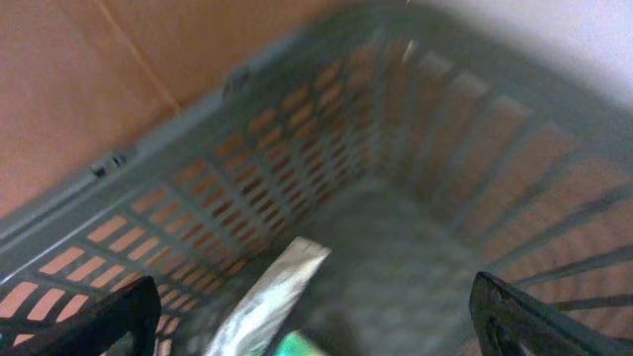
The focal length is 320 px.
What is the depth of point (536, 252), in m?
0.299
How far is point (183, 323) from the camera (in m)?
0.386
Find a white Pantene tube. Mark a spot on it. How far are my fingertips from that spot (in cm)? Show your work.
Where the fingertips would meet: at (314, 292), depth ≈ 9.5 cm
White Pantene tube: at (247, 330), depth ≈ 34.1 cm
Forward = object depth − fingertip depth = 34.1 − 9.5 = 24.6 cm
Right of the fingertips ≈ -7.4 cm
Down from the fingertips ≈ 12.8 cm
Distance = √(forward² + right² + down²) = √(24.6² + (-7.4)² + 12.8²) = 28.7 cm
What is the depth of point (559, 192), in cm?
24.7
